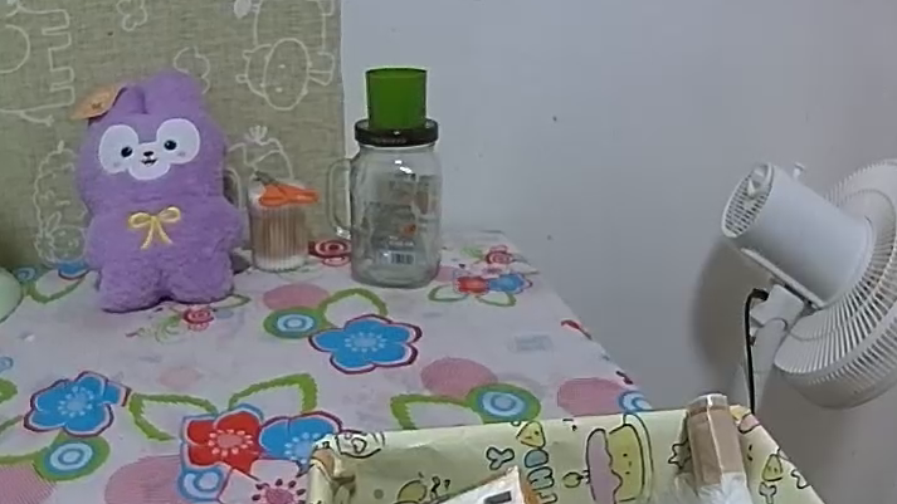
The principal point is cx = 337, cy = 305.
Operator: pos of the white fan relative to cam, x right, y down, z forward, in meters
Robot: (0.556, -0.067, 0.668)
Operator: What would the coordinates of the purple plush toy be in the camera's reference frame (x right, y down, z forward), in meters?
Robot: (-0.146, -0.093, 0.643)
